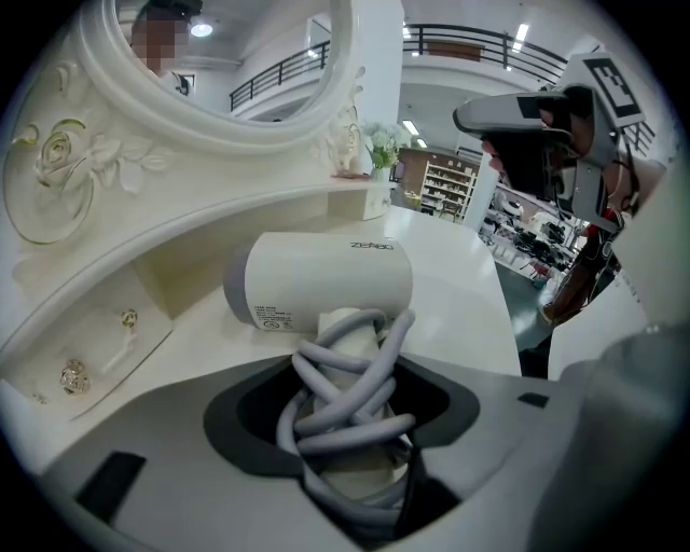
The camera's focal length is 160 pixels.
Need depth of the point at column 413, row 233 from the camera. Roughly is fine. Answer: 34 centimetres
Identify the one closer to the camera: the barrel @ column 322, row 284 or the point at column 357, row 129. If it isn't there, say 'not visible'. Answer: the barrel @ column 322, row 284
